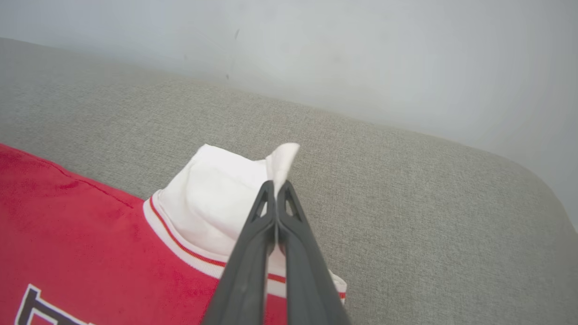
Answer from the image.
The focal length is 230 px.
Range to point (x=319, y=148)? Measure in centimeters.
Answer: Roughly 25.4 centimeters
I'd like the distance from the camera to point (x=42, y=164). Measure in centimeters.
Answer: Roughly 19.8 centimeters
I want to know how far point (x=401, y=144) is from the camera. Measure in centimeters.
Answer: Roughly 28.1 centimeters
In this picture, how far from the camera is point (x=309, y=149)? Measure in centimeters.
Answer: Roughly 25.1 centimeters
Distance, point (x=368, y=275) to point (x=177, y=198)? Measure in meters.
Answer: Roughly 0.156 meters
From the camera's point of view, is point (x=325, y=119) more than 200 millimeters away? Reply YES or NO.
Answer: YES
